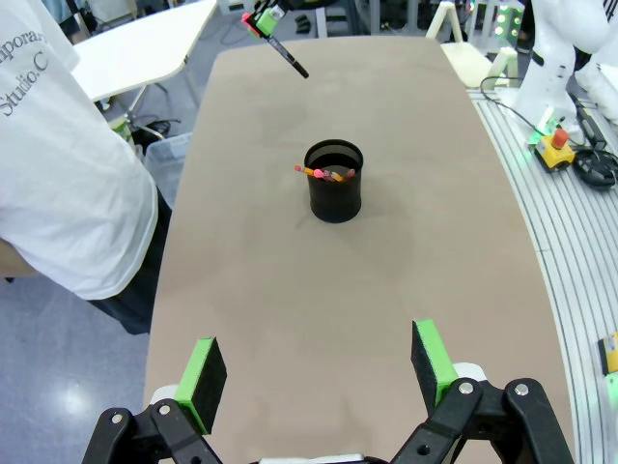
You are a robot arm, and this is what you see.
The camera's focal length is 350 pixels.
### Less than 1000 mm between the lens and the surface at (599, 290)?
Yes.

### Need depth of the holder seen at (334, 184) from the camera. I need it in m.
Around 0.456 m.

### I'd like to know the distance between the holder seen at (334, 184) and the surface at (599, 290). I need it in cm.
Around 62.2 cm.

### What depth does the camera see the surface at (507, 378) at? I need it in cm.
Around 39.5 cm.

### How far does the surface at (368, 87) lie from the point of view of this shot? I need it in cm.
Around 70.6 cm.

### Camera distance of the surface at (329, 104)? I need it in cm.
Around 68.4 cm.

